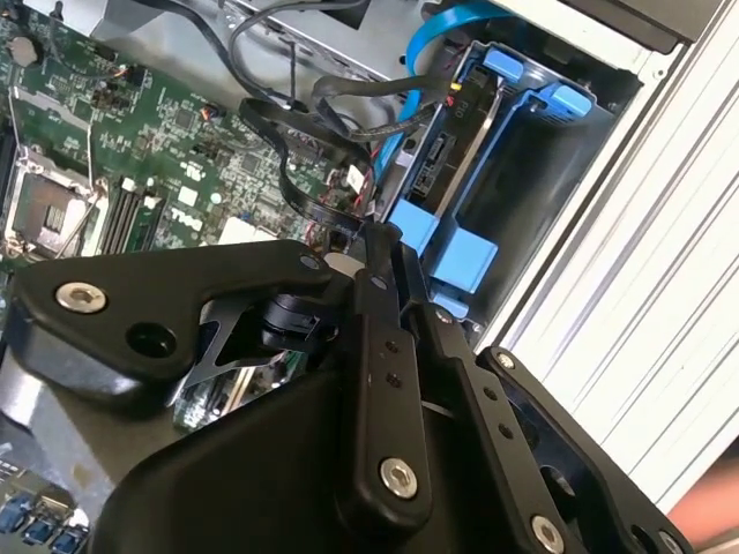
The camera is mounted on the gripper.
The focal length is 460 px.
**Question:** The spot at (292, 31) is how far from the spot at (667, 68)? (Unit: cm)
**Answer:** Roughly 18.1 cm.

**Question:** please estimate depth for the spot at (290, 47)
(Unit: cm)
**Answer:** 33.2 cm, roughly.

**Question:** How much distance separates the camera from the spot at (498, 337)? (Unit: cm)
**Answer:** Its depth is about 21.4 cm.

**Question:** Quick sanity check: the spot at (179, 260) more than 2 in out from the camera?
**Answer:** Yes.

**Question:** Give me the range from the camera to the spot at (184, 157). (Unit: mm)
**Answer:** 349 mm from the camera.

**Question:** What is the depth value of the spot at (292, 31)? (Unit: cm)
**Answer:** The spot at (292, 31) sits about 24.8 cm away.

